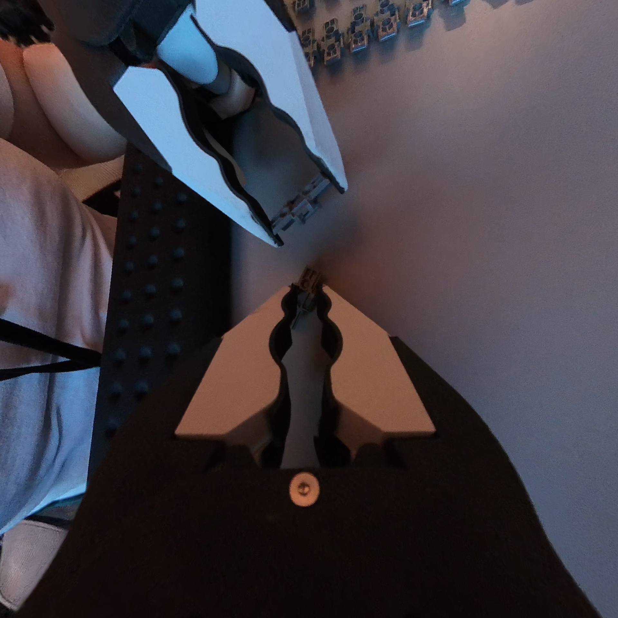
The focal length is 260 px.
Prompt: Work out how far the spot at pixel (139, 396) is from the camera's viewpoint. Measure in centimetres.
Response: ~16.1 centimetres

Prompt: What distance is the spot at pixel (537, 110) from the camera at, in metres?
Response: ~0.136 metres

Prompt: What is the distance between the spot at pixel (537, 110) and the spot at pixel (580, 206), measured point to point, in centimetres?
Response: ~5.8 centimetres

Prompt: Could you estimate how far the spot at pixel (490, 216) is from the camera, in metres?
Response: ~0.134 metres

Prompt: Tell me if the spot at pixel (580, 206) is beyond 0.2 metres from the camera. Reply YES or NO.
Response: NO

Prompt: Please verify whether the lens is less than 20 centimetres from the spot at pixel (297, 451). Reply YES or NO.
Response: YES

